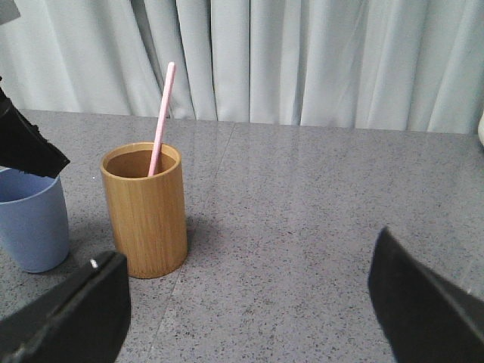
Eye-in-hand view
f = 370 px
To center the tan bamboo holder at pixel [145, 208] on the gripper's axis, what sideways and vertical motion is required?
To line the gripper up with the tan bamboo holder at pixel [145, 208] in its own frame, it should move 97 millimeters to the left and 91 millimeters down.
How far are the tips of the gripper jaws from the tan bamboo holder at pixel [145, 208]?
The fingertips are 269 millimeters from the tan bamboo holder at pixel [145, 208].
